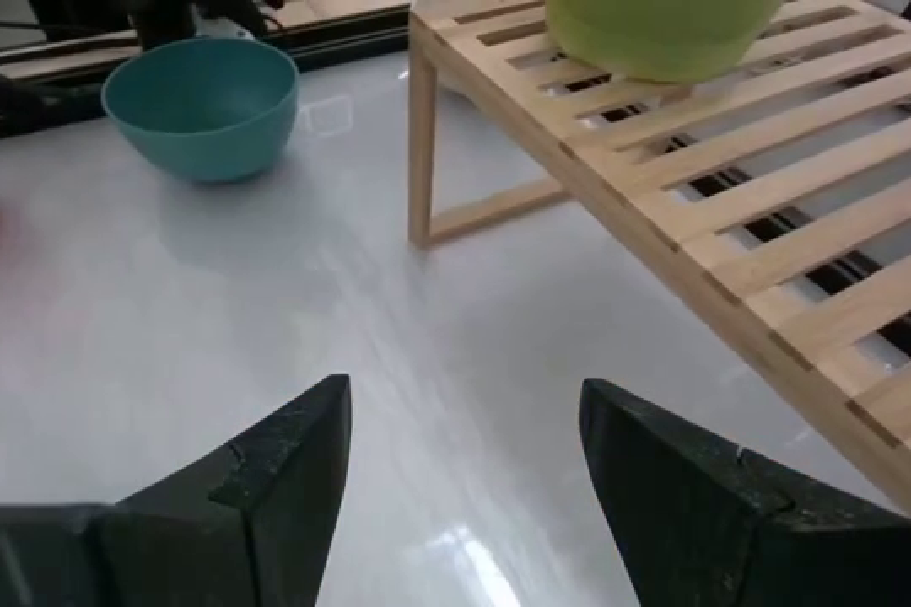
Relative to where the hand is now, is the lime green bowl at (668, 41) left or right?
Right.
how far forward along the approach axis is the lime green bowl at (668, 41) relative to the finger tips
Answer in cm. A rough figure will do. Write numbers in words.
Sixteen centimetres.
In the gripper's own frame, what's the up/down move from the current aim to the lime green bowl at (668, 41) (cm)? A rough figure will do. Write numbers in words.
Eight centimetres up.
